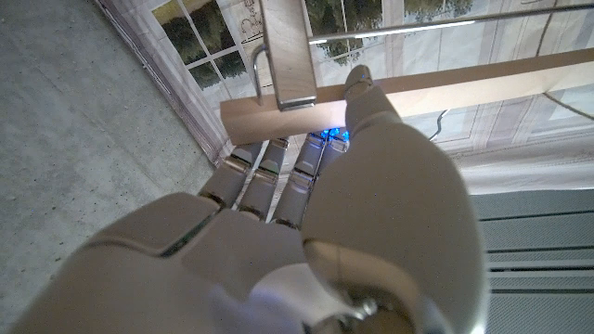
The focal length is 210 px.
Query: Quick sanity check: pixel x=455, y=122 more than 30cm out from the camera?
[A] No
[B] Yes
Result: [B] Yes
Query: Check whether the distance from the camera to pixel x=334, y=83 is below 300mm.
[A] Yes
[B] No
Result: [B] No
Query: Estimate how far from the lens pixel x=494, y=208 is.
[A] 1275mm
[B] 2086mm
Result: [A] 1275mm
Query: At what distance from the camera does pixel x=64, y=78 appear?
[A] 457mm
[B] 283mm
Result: [A] 457mm
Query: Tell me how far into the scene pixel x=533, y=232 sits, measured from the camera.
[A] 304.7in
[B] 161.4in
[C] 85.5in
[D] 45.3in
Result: [D] 45.3in
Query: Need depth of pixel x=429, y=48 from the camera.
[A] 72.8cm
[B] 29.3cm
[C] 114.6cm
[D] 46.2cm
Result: [D] 46.2cm
